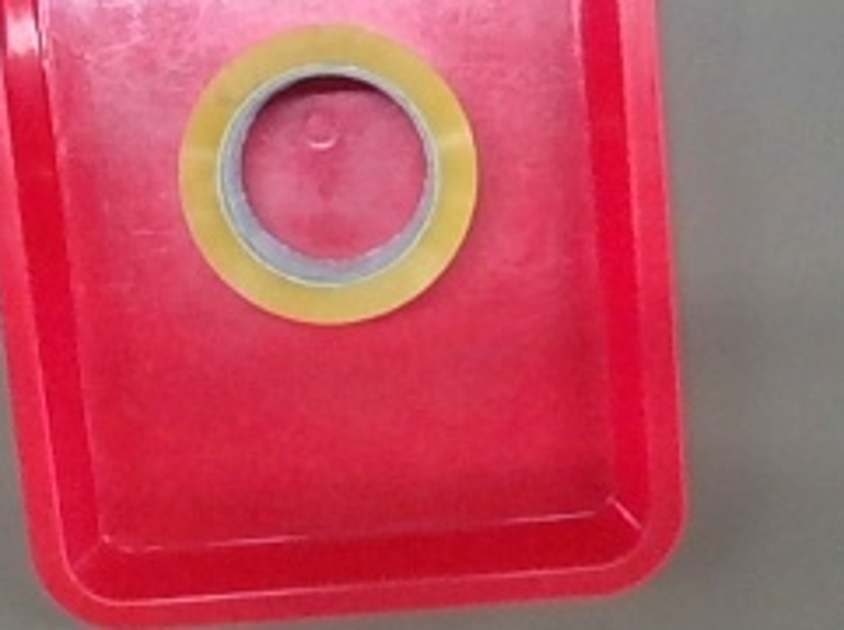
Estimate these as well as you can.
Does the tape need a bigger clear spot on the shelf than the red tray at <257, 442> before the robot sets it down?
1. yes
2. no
2
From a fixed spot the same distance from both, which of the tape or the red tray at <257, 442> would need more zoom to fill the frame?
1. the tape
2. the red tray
1
